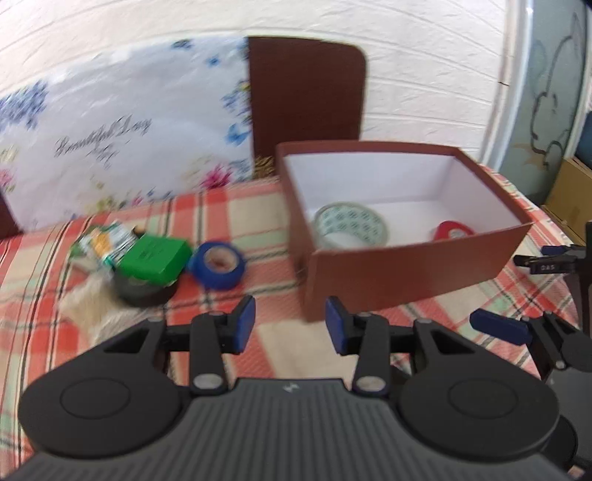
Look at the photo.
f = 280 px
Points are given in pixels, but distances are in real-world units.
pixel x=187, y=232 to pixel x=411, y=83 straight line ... 0.497m
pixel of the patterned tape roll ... x=351, y=224
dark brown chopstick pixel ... not in the image
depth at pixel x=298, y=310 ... 0.268m
